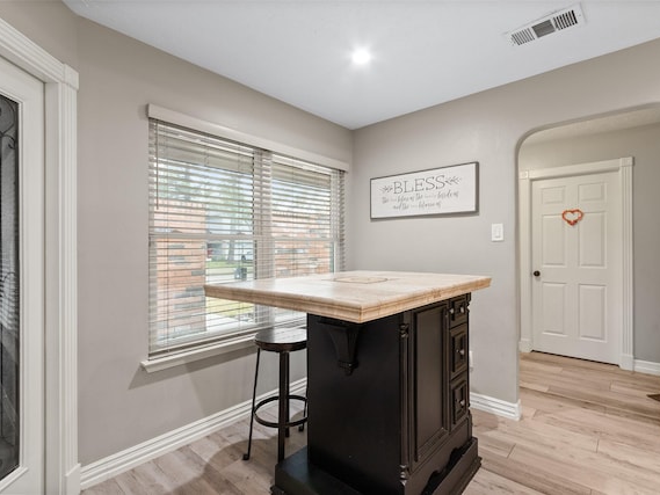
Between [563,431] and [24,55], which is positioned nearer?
[24,55]

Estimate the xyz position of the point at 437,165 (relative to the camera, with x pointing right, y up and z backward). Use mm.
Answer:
(872, 664, -2806)

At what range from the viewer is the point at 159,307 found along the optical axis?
2097 mm

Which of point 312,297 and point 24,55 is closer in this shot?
point 312,297

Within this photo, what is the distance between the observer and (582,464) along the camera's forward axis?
188cm

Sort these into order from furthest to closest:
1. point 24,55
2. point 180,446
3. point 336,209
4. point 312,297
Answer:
point 336,209 > point 180,446 > point 24,55 > point 312,297

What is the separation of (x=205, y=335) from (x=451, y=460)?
1605 mm

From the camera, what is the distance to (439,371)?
5.41ft

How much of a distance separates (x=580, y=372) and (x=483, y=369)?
1448 mm

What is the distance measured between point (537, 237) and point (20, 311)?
14.4 feet

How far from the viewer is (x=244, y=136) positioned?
2.46 m

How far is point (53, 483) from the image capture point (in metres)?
1.66

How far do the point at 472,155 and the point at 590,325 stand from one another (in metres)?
2.40

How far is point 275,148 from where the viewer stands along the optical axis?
2665 mm

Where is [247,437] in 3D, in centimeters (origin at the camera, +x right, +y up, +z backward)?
(-52, -121, -224)

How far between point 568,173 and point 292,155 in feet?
9.65

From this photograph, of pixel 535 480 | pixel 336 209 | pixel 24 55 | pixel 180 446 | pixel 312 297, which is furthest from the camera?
pixel 336 209

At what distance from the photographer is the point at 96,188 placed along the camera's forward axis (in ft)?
5.98

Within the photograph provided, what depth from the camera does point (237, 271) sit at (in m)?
2.50

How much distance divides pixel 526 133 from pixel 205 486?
288cm

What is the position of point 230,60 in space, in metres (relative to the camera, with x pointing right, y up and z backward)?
(-0.61, 1.15, -2.18)

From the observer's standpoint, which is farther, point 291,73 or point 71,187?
point 291,73

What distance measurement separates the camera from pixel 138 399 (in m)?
1.98
